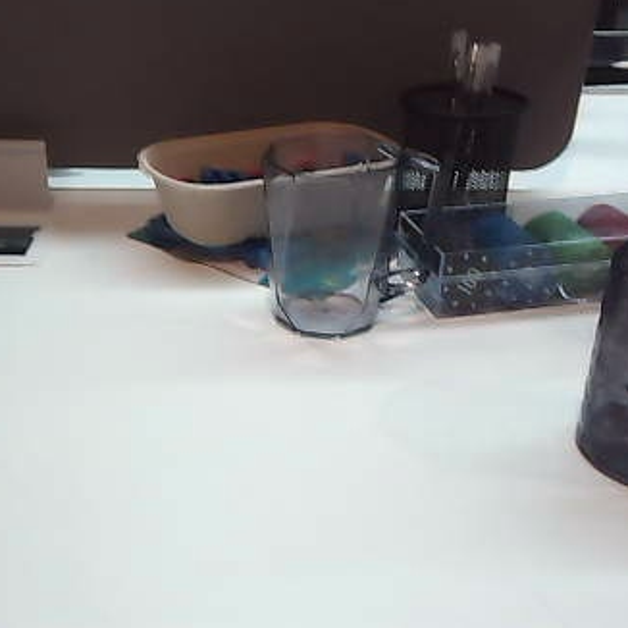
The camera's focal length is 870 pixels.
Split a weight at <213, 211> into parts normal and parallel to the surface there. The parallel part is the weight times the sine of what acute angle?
~69 deg.

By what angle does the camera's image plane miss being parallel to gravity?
~27 deg.

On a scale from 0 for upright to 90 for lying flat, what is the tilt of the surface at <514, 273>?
~2 deg.

